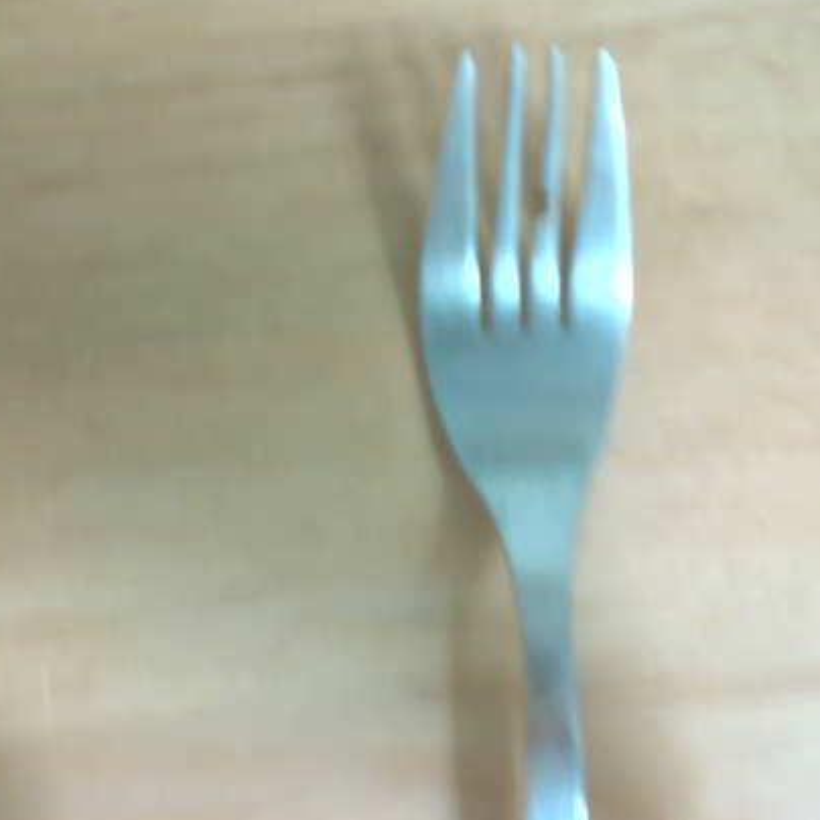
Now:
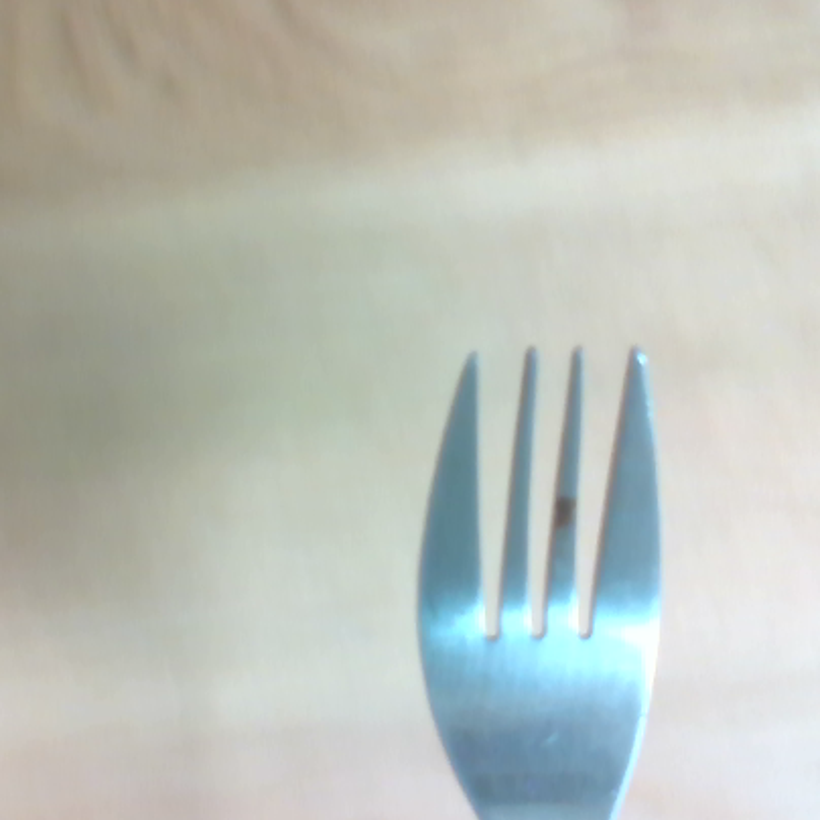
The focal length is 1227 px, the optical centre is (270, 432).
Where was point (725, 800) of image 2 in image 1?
[701, 729]
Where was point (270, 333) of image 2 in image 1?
[138, 160]
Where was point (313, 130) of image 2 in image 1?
out of view
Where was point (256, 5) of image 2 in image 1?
out of view
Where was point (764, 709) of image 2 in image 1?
[748, 617]
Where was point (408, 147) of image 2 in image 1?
out of view
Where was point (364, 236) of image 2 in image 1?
[255, 35]
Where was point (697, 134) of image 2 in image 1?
out of view
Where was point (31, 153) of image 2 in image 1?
out of view
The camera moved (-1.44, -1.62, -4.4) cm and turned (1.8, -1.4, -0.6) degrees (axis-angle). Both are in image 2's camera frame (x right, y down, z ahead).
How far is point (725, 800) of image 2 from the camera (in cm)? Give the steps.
Match in image 1: (701, 729)
Lens distortion: small
Corrected for the turn = (701, 729) rotated by (-1.8, 1.4, 0.6) degrees = (735, 778)
Parallax in y = 778 - 800 = -22 px
Pixels from centre = 778 - 432 = 346 px
Depth = (focal length * move down - pixels from centre * move ahead) / parallax = (1227 * (-1.62) - 346 * (-4.4)) / (-22) = (-1987.74 - (-1522.4)) / (-22) = -465.34 / (-22) = 21.2 cm
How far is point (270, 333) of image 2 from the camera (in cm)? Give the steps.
Match in image 1: (138, 160)
Lens distortion: small
Corrected for the turn = (138, 160) rotated by (-1.8, 1.4, 0.6) degrees = (172, 200)
Parallax in y = 200 - 333 = -133 px
Pixels from centre = 200 - 432 = -232 px
Depth = (focal length * move down - pixels from centre * move ahead) / parallax = (1227 * (-1.62) - (-232) * (-4.4)) / (-133) = (-1987.74 - 1020.8) / (-133) = -3008.54 / (-133) = 22.6 cm
